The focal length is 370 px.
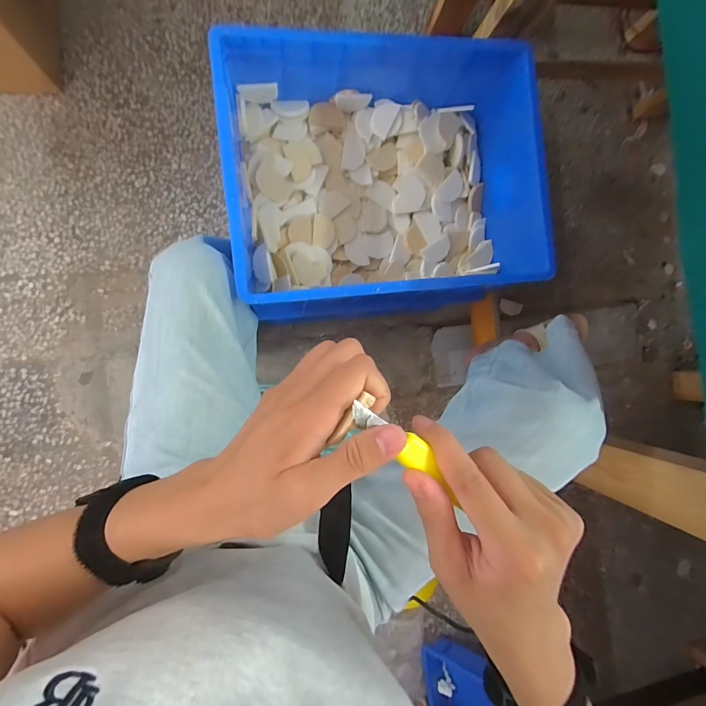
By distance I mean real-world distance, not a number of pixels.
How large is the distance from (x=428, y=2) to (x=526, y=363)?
1.07 metres

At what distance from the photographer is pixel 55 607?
0.715ft

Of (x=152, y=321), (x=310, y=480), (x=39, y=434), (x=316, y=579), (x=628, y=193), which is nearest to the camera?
(x=310, y=480)

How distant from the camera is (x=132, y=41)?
2.907 feet

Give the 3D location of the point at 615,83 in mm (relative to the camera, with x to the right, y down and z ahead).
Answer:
(737, -755, 1036)

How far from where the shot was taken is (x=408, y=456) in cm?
19.5

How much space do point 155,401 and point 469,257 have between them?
2.018 ft

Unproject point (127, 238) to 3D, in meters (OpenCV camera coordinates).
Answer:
(-0.548, -0.278, 0.898)

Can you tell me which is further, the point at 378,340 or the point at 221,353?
the point at 378,340

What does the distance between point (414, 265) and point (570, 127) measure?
0.78 metres

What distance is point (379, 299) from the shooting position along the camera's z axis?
90.1cm

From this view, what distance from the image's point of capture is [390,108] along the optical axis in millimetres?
691

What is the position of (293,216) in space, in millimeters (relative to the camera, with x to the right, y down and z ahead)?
(-109, -250, 679)

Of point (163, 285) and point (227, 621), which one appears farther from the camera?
point (163, 285)

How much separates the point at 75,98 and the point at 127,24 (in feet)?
0.71

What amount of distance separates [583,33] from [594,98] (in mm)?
227

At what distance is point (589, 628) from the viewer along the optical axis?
1.02 metres

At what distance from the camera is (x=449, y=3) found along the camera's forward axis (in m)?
0.90

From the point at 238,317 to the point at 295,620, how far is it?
0.42m

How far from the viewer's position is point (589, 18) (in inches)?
42.07

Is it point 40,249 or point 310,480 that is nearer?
point 310,480

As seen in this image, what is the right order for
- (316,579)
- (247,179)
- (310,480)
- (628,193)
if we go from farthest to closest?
(628,193) → (247,179) → (316,579) → (310,480)

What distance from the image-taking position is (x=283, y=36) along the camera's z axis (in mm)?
545
